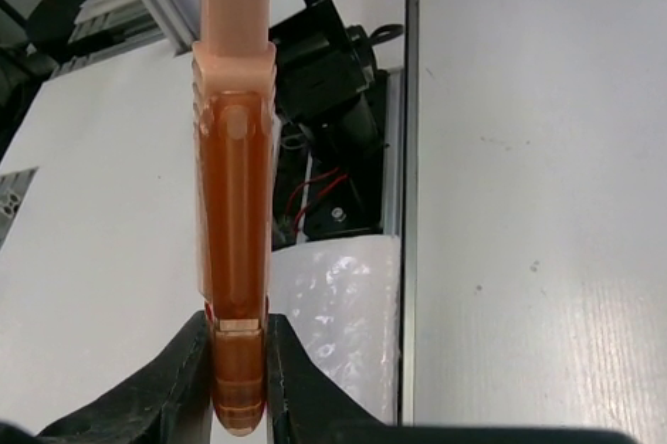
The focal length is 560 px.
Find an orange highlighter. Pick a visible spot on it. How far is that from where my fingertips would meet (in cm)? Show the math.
Where the fingertips would meet: at (240, 326), depth ≈ 14.9 cm
Orange highlighter: at (236, 53), depth ≈ 8.5 cm
Ahead = object depth − fingertip depth = 8.5 − 14.9 = -6.4 cm
Right of the fingertips ≈ 0.2 cm
Down from the fingertips ≈ -5.0 cm
Straight-line distance = √(ahead² + right² + down²) = √((-6.4)² + 0.2² + (-5.0)²) = 8.1 cm
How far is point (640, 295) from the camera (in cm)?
35.0
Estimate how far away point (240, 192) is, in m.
0.092
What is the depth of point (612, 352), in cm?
34.0
